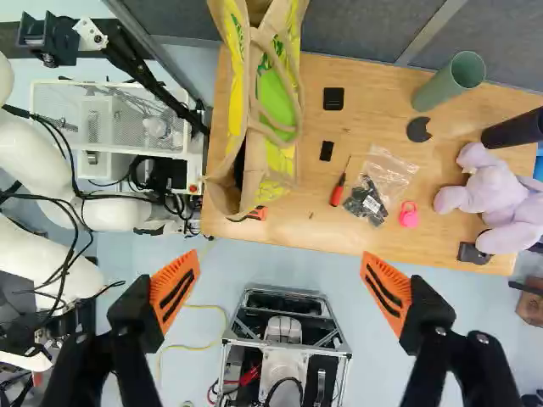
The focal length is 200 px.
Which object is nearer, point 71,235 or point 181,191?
point 181,191

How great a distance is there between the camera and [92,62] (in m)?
1.281

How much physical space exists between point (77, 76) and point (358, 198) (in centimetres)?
189.5

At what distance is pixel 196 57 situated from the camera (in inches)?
29.37

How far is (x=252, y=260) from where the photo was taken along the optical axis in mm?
1346

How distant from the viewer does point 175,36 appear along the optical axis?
2.137 feet

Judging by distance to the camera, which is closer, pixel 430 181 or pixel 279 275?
pixel 430 181

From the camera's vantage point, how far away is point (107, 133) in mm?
734

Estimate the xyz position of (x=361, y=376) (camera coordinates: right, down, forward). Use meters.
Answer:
(0.579, 1.153, 1.405)

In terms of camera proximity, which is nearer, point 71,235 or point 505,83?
point 505,83

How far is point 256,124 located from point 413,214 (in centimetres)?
54.5

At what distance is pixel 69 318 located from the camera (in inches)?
19.41

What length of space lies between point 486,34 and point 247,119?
0.660 meters

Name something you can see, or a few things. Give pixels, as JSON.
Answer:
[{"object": "clear pouch", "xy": [389, 174]}]

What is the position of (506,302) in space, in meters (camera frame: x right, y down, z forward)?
(1.607, 0.634, 1.371)

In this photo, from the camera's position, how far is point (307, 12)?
20.08 inches

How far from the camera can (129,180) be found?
0.797 metres

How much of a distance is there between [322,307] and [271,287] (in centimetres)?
35.4
